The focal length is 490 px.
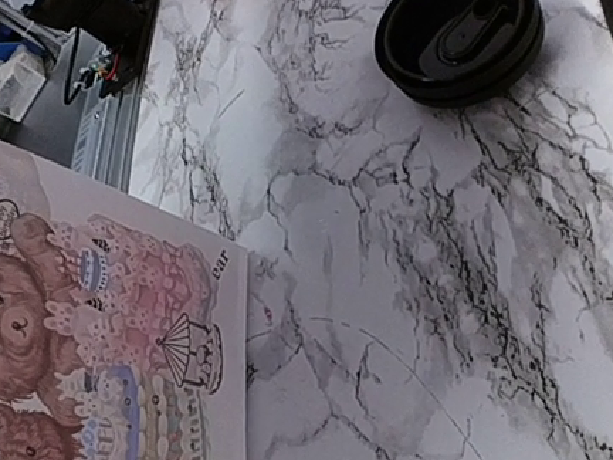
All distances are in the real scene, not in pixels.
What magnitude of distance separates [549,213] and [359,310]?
101 mm

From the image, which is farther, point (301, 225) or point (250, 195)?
point (250, 195)

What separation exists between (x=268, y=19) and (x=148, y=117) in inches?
5.74

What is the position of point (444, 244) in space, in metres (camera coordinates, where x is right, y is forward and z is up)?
(0.064, 0.221, -0.007)

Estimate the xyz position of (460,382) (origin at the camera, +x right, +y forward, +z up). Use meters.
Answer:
(0.065, 0.193, -0.064)

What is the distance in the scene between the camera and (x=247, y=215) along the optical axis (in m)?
0.305

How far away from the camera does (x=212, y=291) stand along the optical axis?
0.258m

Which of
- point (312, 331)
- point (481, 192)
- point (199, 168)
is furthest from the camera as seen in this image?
point (199, 168)

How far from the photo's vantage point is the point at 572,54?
216 millimetres

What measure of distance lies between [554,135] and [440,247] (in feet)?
0.253

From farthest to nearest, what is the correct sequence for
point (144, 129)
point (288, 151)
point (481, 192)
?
point (144, 129) > point (288, 151) > point (481, 192)

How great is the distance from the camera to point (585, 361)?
0.166 metres

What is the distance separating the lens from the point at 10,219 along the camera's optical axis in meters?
0.176

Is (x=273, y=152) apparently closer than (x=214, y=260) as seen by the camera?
No

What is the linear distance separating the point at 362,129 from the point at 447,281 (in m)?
0.108

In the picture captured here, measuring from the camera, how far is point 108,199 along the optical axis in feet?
0.732

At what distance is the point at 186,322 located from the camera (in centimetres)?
23.6

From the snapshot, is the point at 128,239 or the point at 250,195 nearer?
the point at 128,239

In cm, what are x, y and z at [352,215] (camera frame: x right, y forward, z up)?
(2.4, 25.9, 0.8)

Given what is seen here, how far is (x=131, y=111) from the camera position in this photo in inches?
18.45

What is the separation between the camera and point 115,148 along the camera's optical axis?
456mm

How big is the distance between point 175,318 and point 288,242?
0.080 metres

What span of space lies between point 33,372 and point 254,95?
25.0 centimetres
